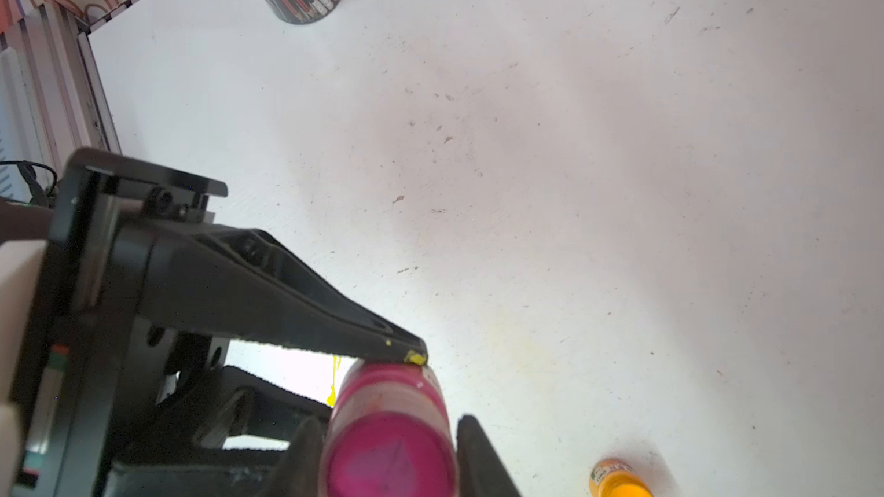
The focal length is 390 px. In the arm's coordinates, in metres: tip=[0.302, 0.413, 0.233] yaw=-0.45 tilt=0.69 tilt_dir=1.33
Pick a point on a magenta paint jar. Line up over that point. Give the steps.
Magenta paint jar: pixel (390, 462)
Where the gripper would land: (395, 439)
Offset right in the image ≈ 0.001 m
Offset up in the image ≈ 0.000 m
Image right, in the arm's axes = (cos(yaw), sin(yaw)) = (cos(-0.45), sin(-0.45)) = (0.900, -0.435)
Image up, in the arm's axes = (-sin(yaw), cos(yaw)) = (0.435, 0.900)
Move = offset right * image right + offset up * image up = 0.001 * (0.900, -0.435) + 0.000 * (0.435, 0.900) = (0.001, 0.000) m
Target = tip + move = (0.302, 0.413) + (0.001, 0.000) = (0.303, 0.413) m
Length of the move = sqrt(0.001^2 + 0.000^2) = 0.001 m
Lined up already (within 0.02 m)? 0.001 < 0.02, so yes
